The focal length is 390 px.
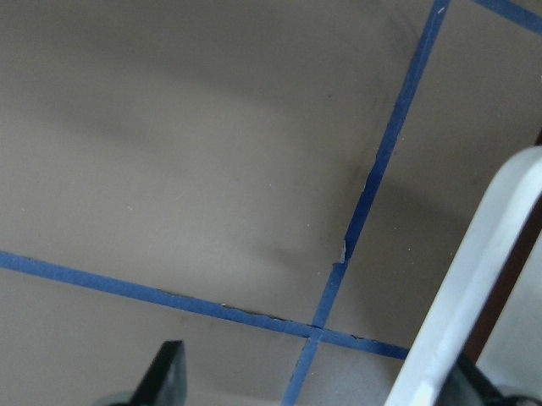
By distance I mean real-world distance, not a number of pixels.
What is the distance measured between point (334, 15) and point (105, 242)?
0.196m

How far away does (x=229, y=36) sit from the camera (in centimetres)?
22.7

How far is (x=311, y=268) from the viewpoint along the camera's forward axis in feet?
0.882

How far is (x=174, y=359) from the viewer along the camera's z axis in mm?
130

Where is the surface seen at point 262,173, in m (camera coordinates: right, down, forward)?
(-0.008, -0.017, 0.249)

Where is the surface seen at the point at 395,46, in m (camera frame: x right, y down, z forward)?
(0.075, -0.096, 0.244)

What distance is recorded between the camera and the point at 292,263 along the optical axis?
0.266 metres

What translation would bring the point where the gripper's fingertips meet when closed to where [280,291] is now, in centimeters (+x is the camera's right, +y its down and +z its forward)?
(-0.7, 0.3, 10.9)

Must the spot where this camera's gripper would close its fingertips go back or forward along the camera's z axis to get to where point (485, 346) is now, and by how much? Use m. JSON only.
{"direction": "forward", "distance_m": 0.049}

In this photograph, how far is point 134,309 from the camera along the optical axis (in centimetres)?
25.5

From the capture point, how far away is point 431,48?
24.8 cm

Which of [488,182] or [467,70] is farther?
[488,182]

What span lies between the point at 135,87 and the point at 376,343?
9.50 inches

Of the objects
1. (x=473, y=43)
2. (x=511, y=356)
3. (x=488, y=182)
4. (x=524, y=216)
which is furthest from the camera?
(x=488, y=182)

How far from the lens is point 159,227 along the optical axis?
0.805 ft

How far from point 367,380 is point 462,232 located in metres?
0.132

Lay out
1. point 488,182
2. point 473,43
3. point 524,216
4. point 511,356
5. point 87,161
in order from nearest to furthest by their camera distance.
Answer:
1. point 524,216
2. point 511,356
3. point 87,161
4. point 473,43
5. point 488,182

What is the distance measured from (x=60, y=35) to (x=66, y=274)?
0.459 ft

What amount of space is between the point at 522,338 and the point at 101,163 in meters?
0.252

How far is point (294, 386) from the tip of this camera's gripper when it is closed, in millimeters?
150

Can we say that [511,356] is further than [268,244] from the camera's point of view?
No

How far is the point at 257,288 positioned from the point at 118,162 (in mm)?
120

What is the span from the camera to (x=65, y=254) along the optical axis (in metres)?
0.240

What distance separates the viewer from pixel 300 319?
27.7cm

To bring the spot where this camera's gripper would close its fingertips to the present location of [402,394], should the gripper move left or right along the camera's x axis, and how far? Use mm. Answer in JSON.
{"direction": "right", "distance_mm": 36}

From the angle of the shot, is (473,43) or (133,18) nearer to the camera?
(133,18)

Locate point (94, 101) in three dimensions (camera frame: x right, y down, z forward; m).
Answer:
(-0.104, -0.056, 0.223)
